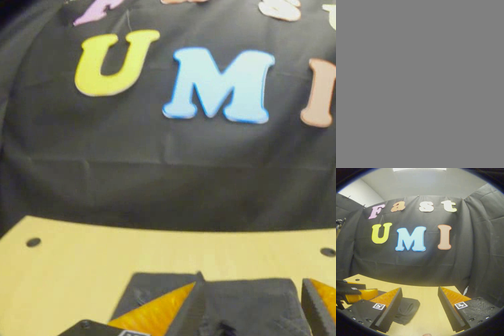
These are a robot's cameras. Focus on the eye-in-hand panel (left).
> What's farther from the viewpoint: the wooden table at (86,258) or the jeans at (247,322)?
wooden table
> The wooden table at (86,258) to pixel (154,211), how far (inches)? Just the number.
16.9
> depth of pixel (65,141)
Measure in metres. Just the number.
0.969
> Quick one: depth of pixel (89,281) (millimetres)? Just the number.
457
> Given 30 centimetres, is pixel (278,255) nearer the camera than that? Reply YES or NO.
NO
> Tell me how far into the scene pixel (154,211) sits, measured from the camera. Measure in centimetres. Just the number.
93.3
